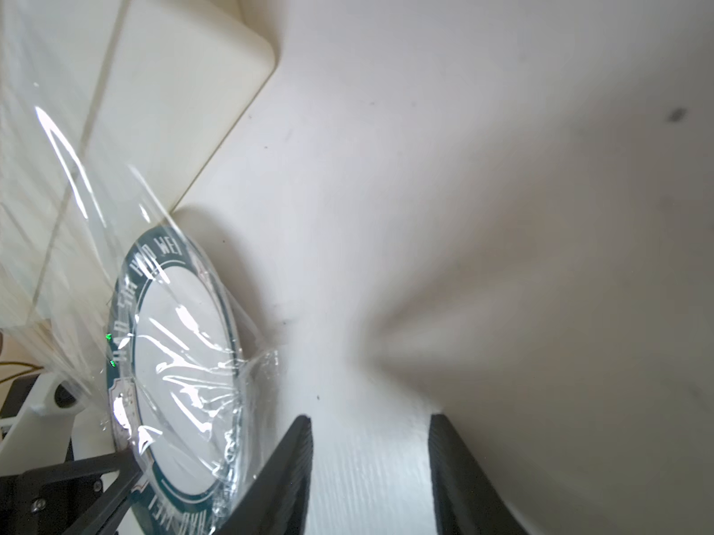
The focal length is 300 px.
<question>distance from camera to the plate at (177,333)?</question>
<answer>7.4 in</answer>
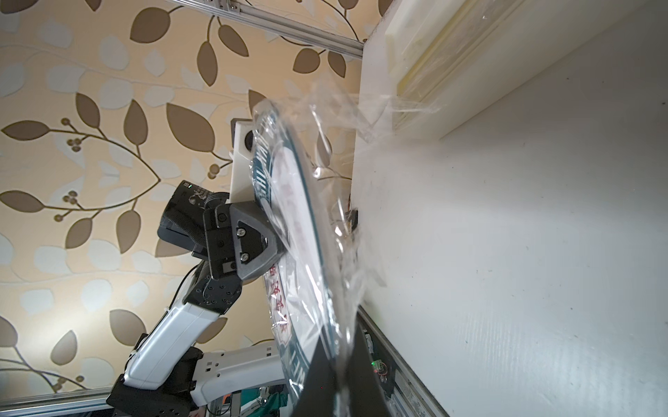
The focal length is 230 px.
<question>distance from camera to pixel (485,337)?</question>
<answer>10.1 in</answer>
